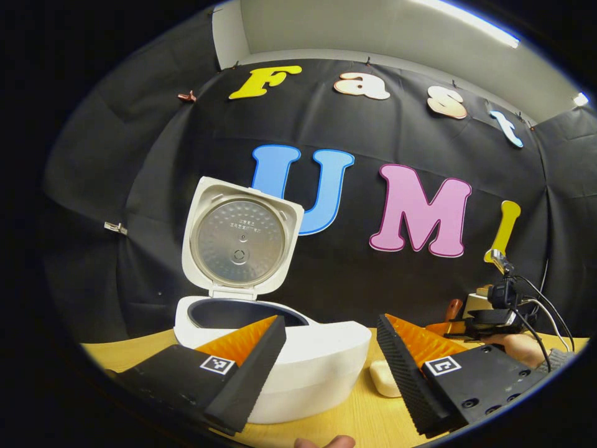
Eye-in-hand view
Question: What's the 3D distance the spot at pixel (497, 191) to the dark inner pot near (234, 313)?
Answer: ~0.996 metres

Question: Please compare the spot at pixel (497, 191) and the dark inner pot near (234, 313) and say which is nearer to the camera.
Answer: I'd say the dark inner pot near (234, 313).

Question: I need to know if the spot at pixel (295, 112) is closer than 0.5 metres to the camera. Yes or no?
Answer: No

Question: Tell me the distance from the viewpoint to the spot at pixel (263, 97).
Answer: 0.696 metres, roughly.

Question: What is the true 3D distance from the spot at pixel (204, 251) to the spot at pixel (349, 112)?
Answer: About 0.706 metres.

